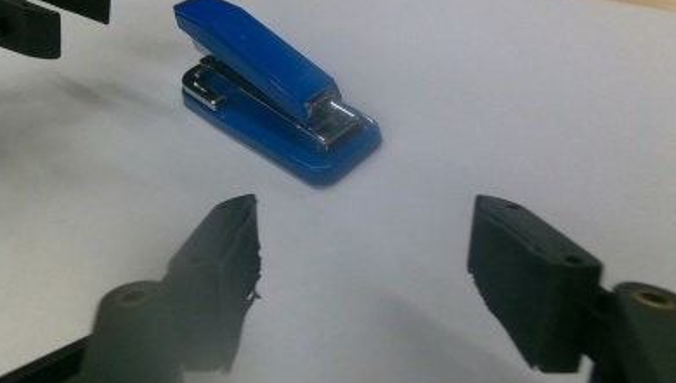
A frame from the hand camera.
> depth from camera for the point at 347,194
(in cm) Leave out the unit.
18.0
> The point at 141,231 further away than the point at 583,106?
no
> What distance separates the point at 16,66 from the point at 127,104 in cm? Leave out the unit.
14.1
